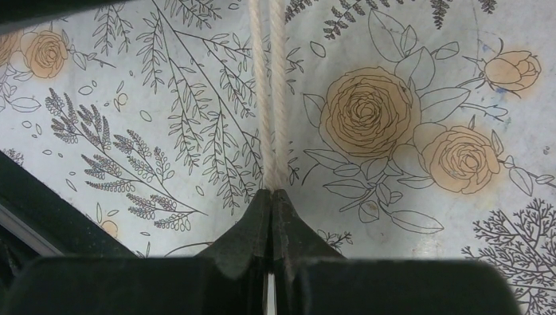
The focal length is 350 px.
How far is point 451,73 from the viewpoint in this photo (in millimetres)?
139

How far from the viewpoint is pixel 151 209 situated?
0.168 meters

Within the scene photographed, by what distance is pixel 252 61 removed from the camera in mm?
159

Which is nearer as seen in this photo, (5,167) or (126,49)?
(126,49)

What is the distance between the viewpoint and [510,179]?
5.25 inches

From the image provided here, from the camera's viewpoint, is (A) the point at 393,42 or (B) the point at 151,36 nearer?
(A) the point at 393,42

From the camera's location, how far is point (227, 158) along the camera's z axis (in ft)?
0.525

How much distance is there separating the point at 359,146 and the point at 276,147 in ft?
0.117

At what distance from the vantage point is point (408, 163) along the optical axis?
14.2 centimetres

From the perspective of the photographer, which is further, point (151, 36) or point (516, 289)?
point (151, 36)

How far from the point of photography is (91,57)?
179 millimetres

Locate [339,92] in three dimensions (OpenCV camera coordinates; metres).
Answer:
(0.027, -0.028, 0.149)

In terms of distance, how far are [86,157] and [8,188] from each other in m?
0.080

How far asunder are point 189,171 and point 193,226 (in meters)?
0.026

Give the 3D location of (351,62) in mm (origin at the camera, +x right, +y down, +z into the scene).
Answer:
(32, -41, 148)

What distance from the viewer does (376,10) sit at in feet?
0.482

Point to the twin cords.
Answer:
(279,80)

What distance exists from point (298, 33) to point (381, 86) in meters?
0.044
